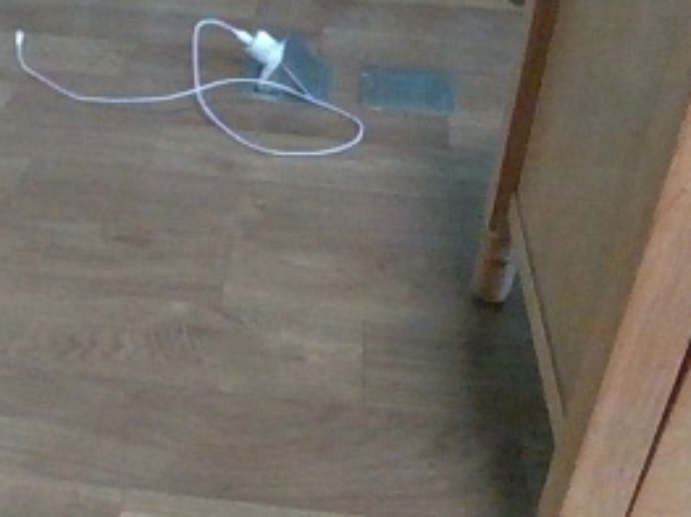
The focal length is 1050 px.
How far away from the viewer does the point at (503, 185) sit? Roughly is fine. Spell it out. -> ninety-four centimetres
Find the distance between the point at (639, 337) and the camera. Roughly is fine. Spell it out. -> fifty-four centimetres
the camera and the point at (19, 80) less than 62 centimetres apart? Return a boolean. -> false
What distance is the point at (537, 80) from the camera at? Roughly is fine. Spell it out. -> eighty-five centimetres
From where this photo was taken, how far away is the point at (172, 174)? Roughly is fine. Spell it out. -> one hundred fourteen centimetres
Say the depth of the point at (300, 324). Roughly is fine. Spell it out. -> ninety-six centimetres
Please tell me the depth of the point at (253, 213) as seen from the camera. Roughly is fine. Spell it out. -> one hundred ten centimetres
